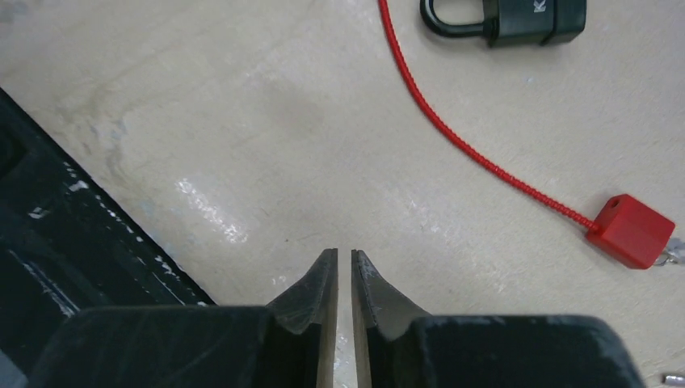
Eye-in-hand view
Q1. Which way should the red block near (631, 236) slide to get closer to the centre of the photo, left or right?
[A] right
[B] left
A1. B

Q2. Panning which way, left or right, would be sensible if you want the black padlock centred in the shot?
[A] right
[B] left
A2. A

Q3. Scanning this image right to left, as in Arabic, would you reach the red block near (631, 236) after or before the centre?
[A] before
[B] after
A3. A

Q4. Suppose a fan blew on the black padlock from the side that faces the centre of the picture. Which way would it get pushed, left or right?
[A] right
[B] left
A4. A

